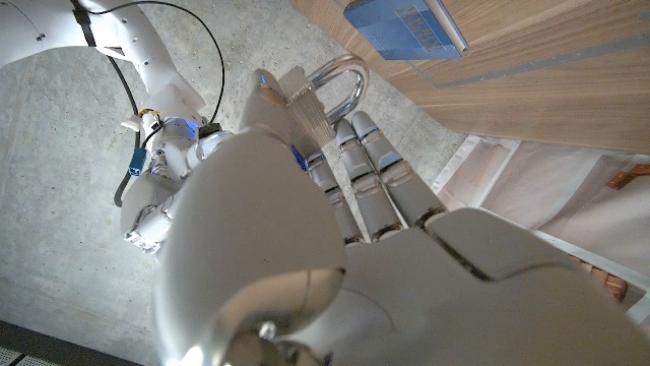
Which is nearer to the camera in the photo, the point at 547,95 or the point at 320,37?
the point at 547,95

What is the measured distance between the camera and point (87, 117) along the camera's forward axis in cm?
78.6

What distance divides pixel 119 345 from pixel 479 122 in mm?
1690

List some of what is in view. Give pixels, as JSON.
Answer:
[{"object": "lock", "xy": [310, 107]}]

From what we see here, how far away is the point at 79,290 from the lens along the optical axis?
0.96 m

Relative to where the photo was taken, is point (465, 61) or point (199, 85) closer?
point (465, 61)

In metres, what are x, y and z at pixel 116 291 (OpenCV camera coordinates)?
(-0.880, 0.407, 0.976)

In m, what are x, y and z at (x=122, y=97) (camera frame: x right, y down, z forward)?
(-0.681, -0.289, 0.778)

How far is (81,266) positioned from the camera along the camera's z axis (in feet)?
3.06

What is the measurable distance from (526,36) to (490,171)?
1.476 ft

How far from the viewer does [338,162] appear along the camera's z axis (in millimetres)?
898

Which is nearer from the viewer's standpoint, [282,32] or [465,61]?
[465,61]

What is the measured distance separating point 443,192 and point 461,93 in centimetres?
33.6

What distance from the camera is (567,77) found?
0.36 meters

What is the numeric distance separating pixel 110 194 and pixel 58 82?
0.37 meters

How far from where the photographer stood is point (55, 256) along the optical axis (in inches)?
35.86

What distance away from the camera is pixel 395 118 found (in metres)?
0.87

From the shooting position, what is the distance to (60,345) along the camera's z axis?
100.6cm
